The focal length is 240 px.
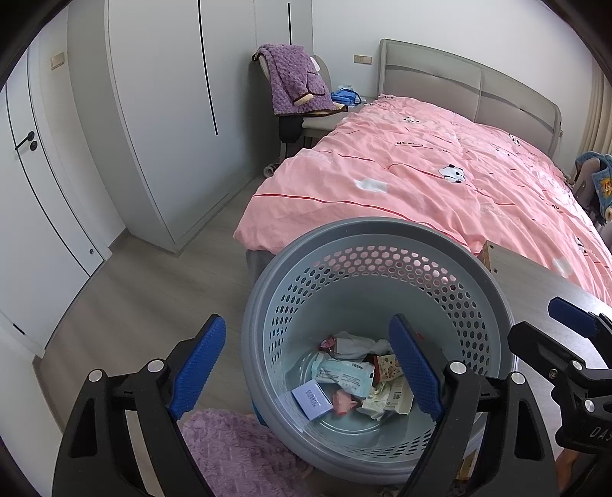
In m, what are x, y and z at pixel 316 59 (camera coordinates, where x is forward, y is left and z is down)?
(1.373, -0.072, -1.623)

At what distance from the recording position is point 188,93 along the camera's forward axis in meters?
0.81

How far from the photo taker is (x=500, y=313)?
0.579 ft

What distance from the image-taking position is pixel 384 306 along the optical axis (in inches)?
13.67

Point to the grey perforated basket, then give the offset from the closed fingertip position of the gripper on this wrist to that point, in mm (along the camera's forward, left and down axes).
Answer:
[377, 275], offset (184, -97, -14)

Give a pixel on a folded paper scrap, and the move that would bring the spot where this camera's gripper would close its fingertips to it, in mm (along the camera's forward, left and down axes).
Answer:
(386,396), offset (194, -131, 187)

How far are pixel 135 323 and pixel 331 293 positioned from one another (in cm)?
103.2

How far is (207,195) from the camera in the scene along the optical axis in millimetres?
1232

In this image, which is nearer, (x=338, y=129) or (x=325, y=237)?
(x=325, y=237)

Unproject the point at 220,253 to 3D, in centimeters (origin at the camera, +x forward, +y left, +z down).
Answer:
(114.5, 44.4, -3.8)

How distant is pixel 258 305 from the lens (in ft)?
0.62

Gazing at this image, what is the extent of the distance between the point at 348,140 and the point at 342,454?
2.683 ft

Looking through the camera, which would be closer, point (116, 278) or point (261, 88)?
point (116, 278)

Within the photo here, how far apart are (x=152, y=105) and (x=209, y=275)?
844 mm

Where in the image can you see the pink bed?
[440,180]

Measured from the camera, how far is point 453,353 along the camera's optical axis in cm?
24.5

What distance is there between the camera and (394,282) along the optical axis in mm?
314

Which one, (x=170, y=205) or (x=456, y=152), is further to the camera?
(x=170, y=205)

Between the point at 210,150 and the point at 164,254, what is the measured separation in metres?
0.63

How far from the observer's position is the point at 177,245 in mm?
1126
